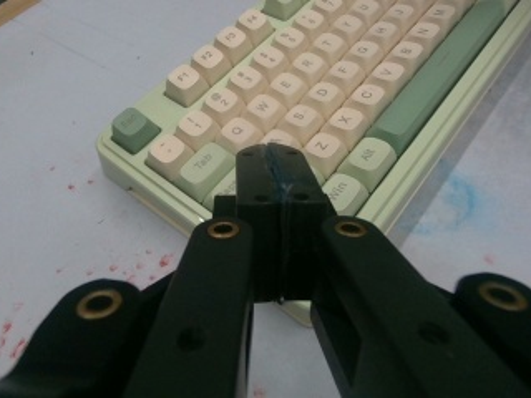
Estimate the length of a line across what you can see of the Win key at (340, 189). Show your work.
Actual size ≈ 1.7 cm
Opposite edges: (330, 178), (359, 208)
Size in the image = √((359 - 330)² + (208 - 178)²) = 42 px
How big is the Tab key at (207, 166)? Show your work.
Actual size ≈ 2.6 cm
Opposite edges: (186, 191), (223, 149)
Size in the image = √((223 - 186)² + (191 - 149)²) = 56 px
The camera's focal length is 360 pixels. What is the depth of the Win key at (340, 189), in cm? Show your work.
Distance = focal length × actual size / size in the image = 360 × 1.7 / 42 = 14.6 cm
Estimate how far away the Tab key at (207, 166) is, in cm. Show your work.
Distance = focal length × actual size / size in the image = 360 × 2.6 / 56 = 16.7 cm
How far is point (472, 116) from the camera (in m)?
0.191
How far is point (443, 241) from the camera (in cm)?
15.7
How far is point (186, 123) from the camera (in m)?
0.174
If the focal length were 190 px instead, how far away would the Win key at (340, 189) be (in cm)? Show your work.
Distance = focal length × actual size / size in the image = 190 × 1.7 / 42 = 7.7 cm
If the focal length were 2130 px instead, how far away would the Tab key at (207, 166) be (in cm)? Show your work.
Distance = focal length × actual size / size in the image = 2130 × 2.6 / 56 = 98.9 cm
